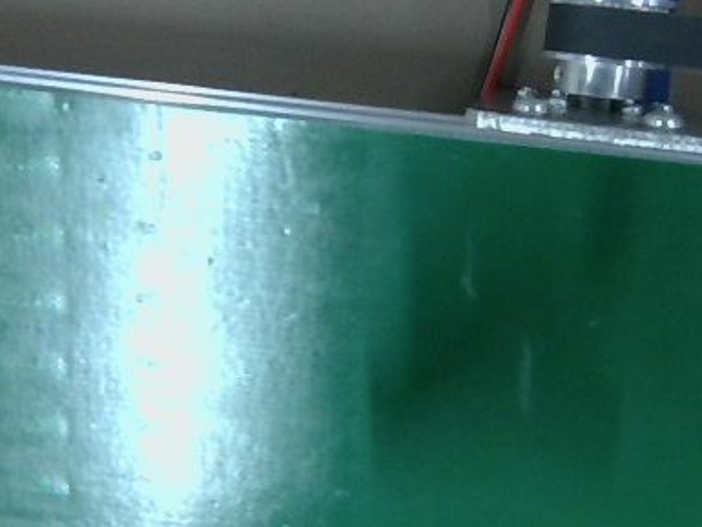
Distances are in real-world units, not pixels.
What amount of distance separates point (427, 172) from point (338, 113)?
2.0cm

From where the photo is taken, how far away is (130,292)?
0.586 ft

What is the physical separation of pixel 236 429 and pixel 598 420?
75 millimetres

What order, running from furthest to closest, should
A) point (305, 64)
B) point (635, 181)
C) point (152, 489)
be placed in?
point (305, 64)
point (152, 489)
point (635, 181)

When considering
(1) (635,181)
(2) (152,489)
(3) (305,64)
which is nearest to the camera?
(1) (635,181)

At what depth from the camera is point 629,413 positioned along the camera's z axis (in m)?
0.161

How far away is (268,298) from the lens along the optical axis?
172 mm

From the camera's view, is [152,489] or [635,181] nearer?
[635,181]

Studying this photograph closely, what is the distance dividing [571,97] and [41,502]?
5.85 inches

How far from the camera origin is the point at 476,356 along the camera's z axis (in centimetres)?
16.5

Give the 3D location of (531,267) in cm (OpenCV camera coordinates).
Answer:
(3.4, 0.1, 15.7)

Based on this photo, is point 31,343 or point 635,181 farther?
point 31,343

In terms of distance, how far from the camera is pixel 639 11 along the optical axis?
0.161 metres

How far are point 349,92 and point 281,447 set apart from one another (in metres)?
0.097

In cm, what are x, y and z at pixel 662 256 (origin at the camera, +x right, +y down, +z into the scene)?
(5.7, -0.1, 15.1)

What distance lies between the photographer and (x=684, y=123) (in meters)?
0.155

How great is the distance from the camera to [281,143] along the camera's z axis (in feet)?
0.532

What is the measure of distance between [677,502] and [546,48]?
97 mm

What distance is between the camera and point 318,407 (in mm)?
176

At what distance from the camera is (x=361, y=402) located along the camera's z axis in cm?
17.3

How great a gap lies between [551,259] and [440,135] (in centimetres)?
3.1

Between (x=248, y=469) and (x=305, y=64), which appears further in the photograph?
(x=305, y=64)

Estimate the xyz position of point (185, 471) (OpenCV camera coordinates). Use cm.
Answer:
(-3.5, 4.5, 18.7)
